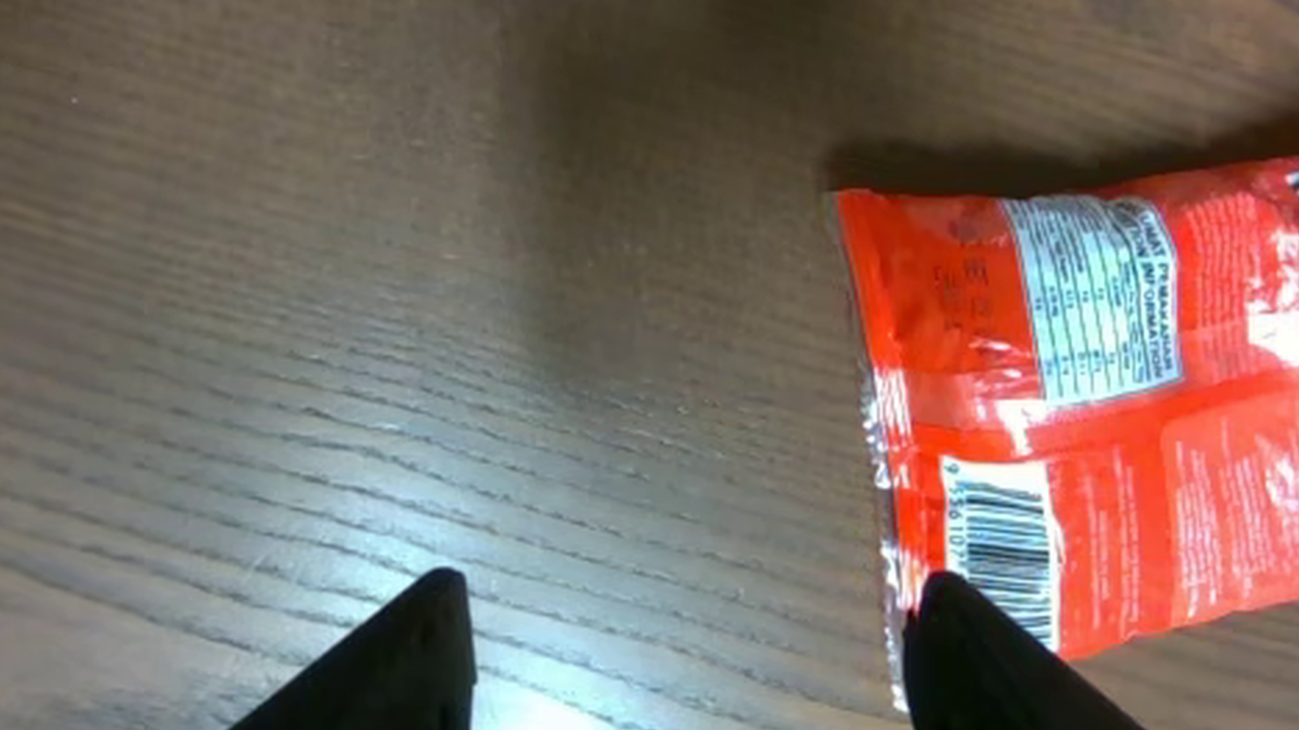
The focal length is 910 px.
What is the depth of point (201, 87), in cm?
18.0
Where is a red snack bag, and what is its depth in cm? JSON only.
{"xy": [1192, 426], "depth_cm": 18.1}
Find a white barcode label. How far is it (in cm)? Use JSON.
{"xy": [1000, 534], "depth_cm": 18.2}
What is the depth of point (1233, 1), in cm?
20.6
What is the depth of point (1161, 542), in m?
0.182
